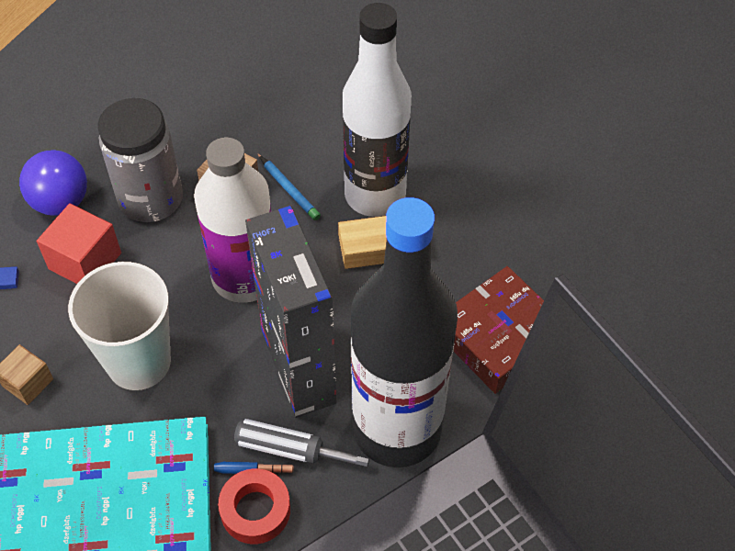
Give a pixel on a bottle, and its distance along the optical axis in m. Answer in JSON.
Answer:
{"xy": [401, 344], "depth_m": 0.761}

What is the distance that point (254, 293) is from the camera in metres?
1.003

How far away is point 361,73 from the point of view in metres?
0.929

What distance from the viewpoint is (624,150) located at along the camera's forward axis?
1112 millimetres

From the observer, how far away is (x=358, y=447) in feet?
3.062

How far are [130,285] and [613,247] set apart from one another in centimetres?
44.7

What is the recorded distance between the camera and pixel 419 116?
44.68 inches

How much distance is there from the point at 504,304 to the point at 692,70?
1.254 ft

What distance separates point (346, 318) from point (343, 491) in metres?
0.166

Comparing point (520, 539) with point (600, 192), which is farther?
point (600, 192)

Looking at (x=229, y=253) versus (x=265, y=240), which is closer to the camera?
(x=265, y=240)

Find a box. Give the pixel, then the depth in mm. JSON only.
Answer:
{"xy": [293, 309], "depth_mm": 804}

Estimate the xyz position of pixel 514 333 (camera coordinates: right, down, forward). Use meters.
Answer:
(0.127, 0.050, 0.960)

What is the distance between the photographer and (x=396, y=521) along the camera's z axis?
886mm

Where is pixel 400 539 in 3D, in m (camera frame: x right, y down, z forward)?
(0.026, 0.209, 0.877)

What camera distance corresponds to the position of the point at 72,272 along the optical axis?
3.295 ft

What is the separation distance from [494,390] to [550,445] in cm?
11.6

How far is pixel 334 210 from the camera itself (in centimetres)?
106.9
